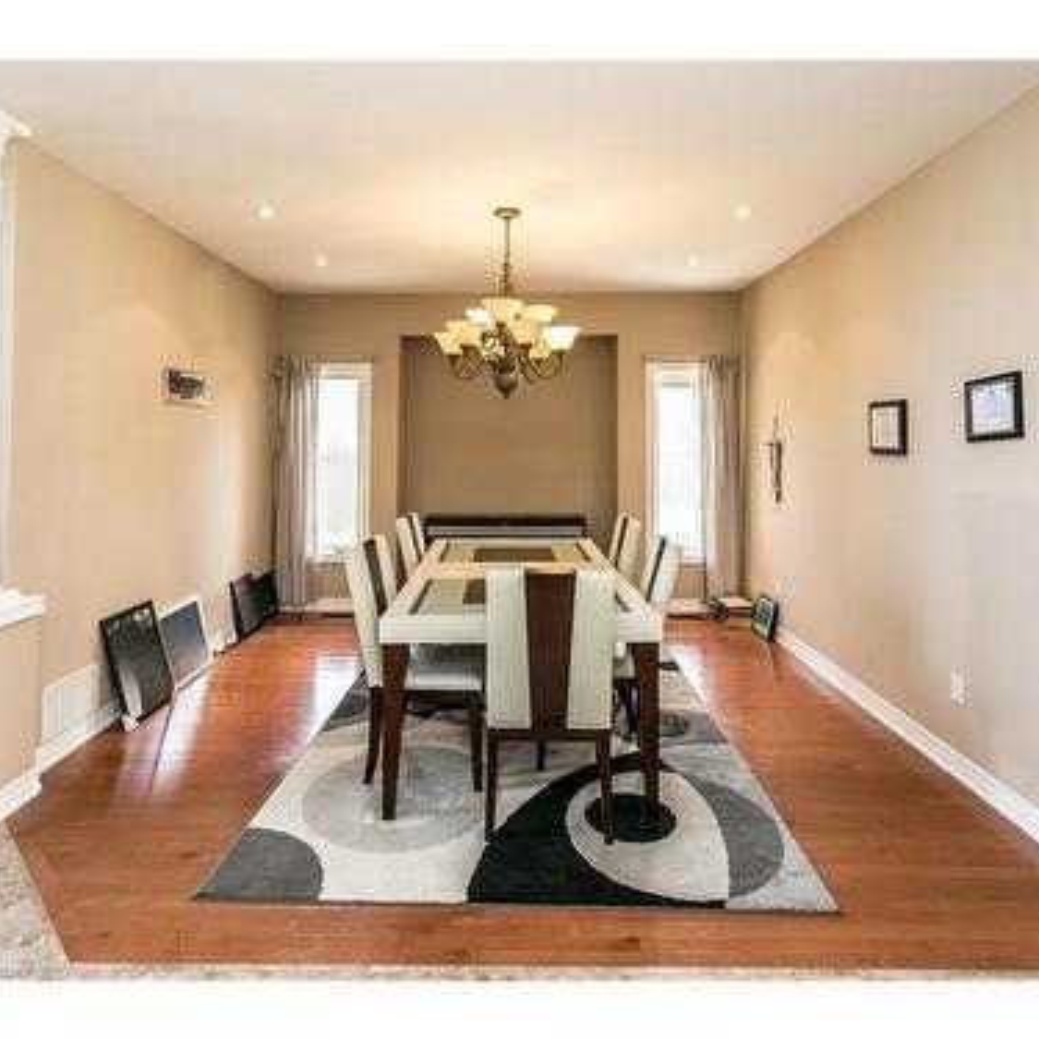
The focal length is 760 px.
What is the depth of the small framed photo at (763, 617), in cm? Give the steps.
Edges: (770, 594), (763, 639)
Real span: about 33.4 cm
Span in pixels = sqrt((770 - 763)^2 + (639 - 594)^2) = 46 px
Depth = focal length * real span / span in pixels = 760 * 33.4 / 46 = 551.8 cm
